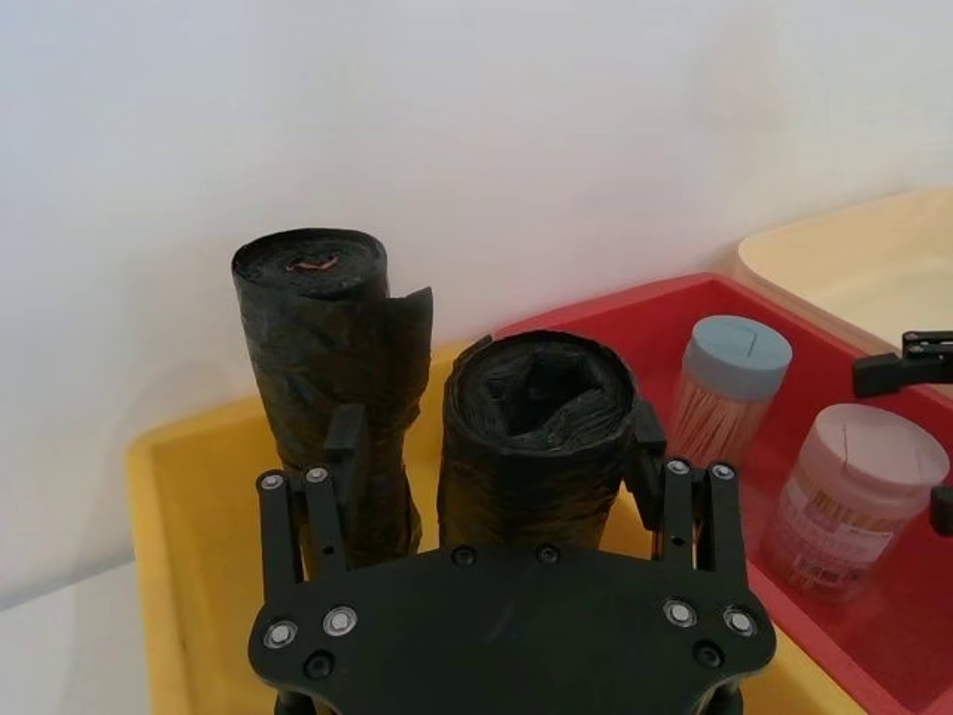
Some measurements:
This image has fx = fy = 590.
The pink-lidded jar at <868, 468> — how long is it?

~9.0cm

